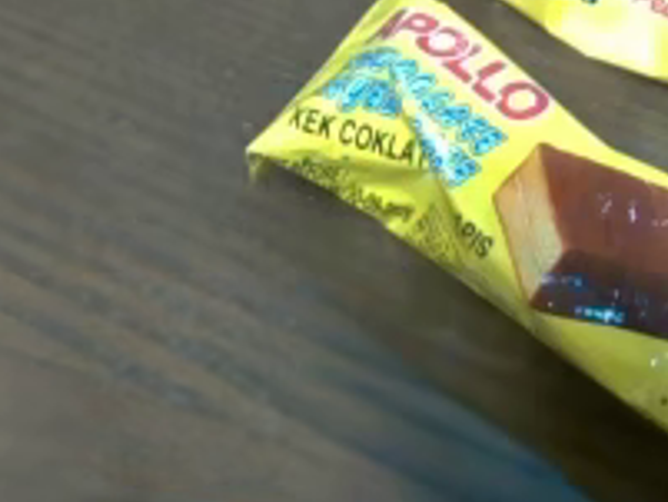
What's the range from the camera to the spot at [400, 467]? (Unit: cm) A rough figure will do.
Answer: 19 cm
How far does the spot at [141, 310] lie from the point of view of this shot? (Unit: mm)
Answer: 200 mm
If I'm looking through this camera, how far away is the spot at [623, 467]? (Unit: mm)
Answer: 196 mm
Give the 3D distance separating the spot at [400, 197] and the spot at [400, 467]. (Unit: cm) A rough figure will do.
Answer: 5 cm
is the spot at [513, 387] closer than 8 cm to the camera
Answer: no
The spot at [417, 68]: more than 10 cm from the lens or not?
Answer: yes
